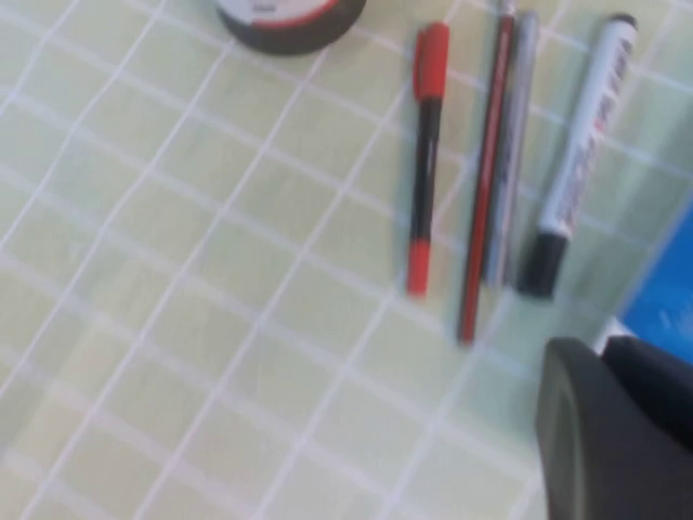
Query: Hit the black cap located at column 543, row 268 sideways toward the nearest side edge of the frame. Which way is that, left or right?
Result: right
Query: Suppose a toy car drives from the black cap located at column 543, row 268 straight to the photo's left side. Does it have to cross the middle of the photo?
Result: yes
